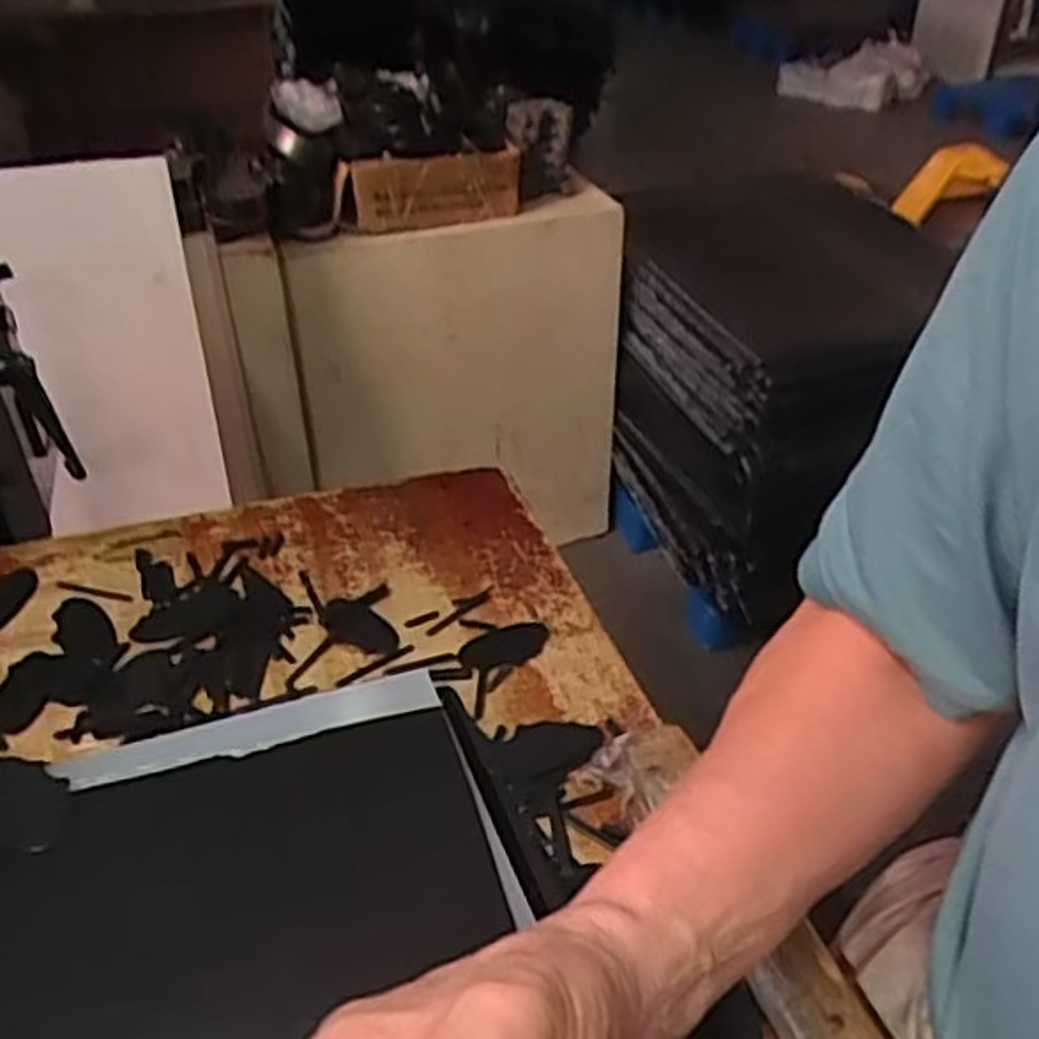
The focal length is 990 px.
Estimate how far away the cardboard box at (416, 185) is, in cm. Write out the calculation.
Endpoints: (334, 201), (520, 181)
Real span ≈ 28.8 cm
Apparent span = √((520 - 334)² + (201 - 181)²) = 187 px
Depth = focal length · real span / apparent span = 990 · 28.8 / 187 = 152.5 cm
